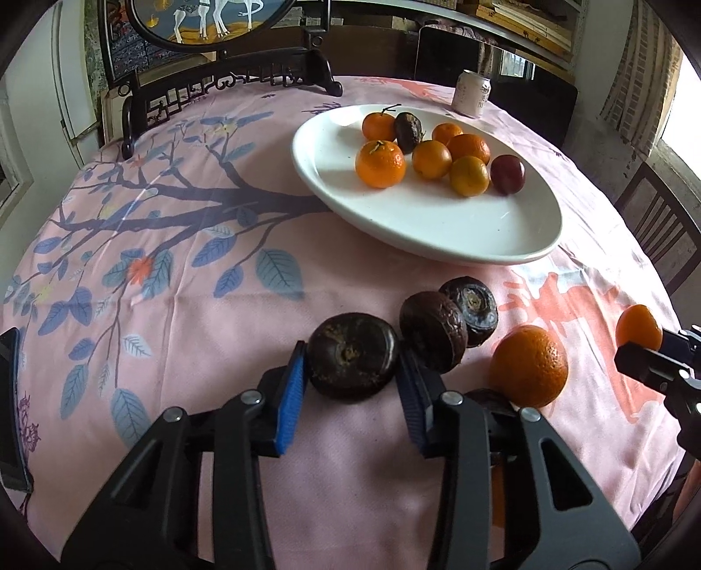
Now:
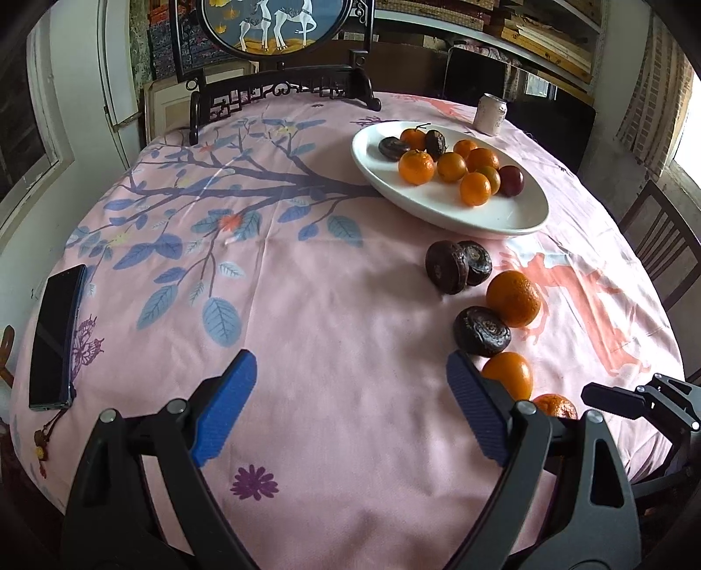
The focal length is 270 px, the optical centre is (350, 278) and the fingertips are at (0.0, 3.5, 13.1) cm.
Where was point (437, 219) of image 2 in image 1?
[413, 247]
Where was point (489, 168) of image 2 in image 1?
[476, 159]
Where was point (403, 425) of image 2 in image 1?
[373, 559]
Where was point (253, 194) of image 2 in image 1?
[171, 223]
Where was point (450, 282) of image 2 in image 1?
[439, 359]
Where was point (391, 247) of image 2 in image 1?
[345, 296]
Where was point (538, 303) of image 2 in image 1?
[565, 376]
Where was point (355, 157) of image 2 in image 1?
[294, 158]
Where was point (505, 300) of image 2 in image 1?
[522, 384]
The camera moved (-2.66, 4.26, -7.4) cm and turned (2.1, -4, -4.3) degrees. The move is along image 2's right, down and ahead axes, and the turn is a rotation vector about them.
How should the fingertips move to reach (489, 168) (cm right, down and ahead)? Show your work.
Match in image 1: (476, 159)
Lens distortion: too large to triangulate
Estimated depth ≈ 26.8 cm
Right of the camera ≈ 16.3 cm
Down from the camera ≈ -12.9 cm
Offset = (right, down, depth) - fingertips = (16.3, -12.9, 26.8) - (0.0, 3.5, 13.1) = (16.3, -16.4, 13.7) cm
Would the fingertips close on that exact spot? no
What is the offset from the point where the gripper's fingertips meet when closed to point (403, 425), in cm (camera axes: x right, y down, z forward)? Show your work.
Match in image 1: (373, 559)
Lens distortion: too large to triangulate
Estimated depth ≈ 13.9 cm
Right of the camera ≈ 3.1 cm
Down from the camera ≈ 8.7 cm
Offset = (right, down, depth) - fingertips = (3.1, 8.7, 13.9) - (0.0, 3.5, 13.1) = (3.1, 5.2, 0.8) cm
Would the fingertips close on that exact spot? no
